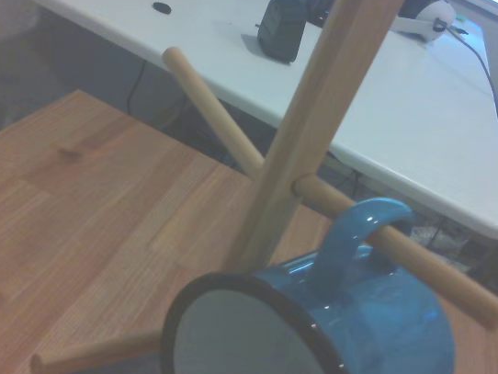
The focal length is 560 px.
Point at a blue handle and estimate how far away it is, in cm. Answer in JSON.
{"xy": [376, 213], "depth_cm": 18.1}
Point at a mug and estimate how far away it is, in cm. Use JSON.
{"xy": [331, 331], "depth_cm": 17.1}
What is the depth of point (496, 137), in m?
0.965
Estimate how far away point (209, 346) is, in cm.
19.5
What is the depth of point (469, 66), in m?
1.275
